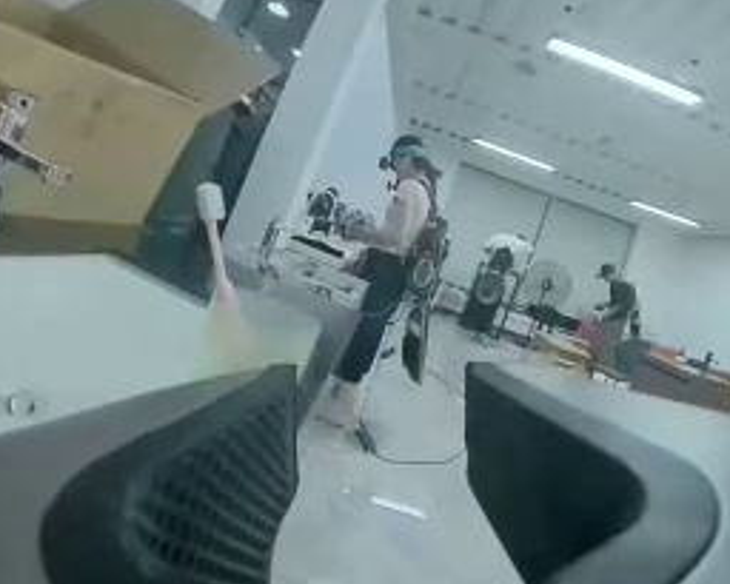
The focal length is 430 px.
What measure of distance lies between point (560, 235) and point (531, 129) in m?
1.257

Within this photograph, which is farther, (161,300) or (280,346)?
(161,300)

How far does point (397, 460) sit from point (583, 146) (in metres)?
3.558

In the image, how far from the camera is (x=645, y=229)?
4455 mm

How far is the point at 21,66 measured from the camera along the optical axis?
389 millimetres

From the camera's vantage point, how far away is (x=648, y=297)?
14.713ft

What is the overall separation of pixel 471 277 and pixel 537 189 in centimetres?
123.1

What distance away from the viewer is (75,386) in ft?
0.928

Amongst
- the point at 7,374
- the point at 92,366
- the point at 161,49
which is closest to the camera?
the point at 7,374

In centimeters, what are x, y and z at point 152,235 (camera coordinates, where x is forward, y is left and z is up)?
(82.5, 43.0, 9.9)

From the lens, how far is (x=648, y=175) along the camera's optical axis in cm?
387.4

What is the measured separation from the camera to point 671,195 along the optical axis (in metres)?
3.886

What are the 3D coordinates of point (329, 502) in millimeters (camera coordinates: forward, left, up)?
(1581, 129, -773)

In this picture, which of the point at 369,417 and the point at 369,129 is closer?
the point at 369,417

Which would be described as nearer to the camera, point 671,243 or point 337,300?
point 337,300

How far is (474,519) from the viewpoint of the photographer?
5.757 ft

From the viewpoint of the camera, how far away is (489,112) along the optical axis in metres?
4.011

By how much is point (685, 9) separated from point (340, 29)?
6.762ft

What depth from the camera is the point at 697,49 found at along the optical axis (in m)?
2.059

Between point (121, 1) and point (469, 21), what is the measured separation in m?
2.813

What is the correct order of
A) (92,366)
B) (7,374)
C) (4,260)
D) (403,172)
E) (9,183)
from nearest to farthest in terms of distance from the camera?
(7,374) → (92,366) → (4,260) → (9,183) → (403,172)

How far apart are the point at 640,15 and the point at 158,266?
2931 mm

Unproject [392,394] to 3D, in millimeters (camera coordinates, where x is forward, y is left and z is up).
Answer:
(2822, -169, -659)
